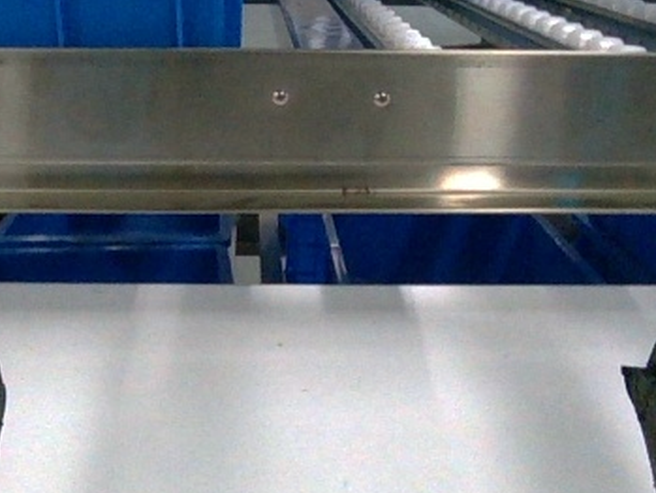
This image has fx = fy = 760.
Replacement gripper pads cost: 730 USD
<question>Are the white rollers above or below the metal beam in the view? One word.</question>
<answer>Above</answer>
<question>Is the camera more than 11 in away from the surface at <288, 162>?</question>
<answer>yes</answer>
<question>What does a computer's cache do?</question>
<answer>It keeps frequently used data close at hand so it can be accessed faster.</answer>
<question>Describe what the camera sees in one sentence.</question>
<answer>An empty white surface sits in front of a shiny metal beam, with blue bins and rows of white rollers behind it and dark gripper parts at the left and right edges.</answer>
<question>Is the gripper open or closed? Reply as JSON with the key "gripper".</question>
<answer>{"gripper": "open"}</answer>
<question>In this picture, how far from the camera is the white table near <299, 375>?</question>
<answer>18.6 in</answer>
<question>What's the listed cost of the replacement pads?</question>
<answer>730 USD</answer>
